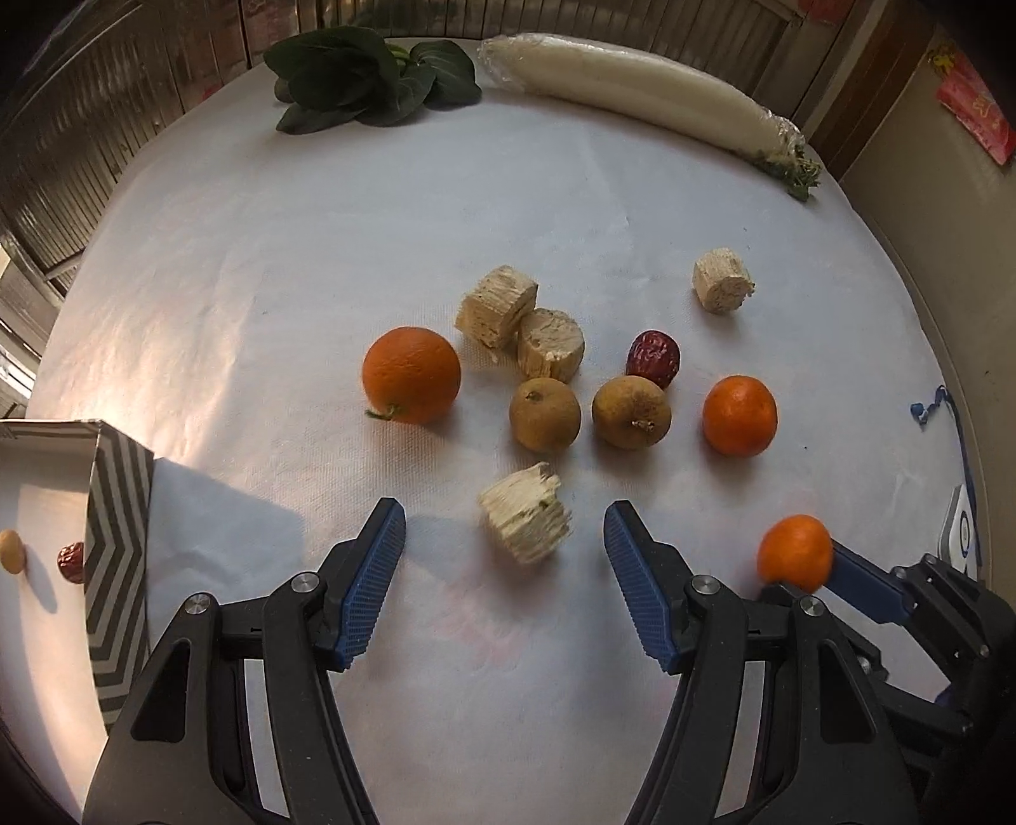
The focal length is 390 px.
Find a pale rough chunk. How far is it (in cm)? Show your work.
Position in the image: (524, 521)
Opposite edges: (509, 474), (549, 554)
Size in pixels = sqrt((549 - 509)^2 + (554 - 474)^2) = 89 px
Physical size: about 2.6 cm
Depth = focal length * physical size / size in pixels = 390 * 2.6 / 89 = 11.4 cm
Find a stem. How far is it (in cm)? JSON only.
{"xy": [392, 412], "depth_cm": 11.7}
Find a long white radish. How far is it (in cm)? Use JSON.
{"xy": [642, 102], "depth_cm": 23.1}
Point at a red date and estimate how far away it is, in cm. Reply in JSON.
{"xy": [653, 357], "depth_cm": 14.2}
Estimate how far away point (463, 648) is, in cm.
11.0
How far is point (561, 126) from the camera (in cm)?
22.8
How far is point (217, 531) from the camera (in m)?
0.11
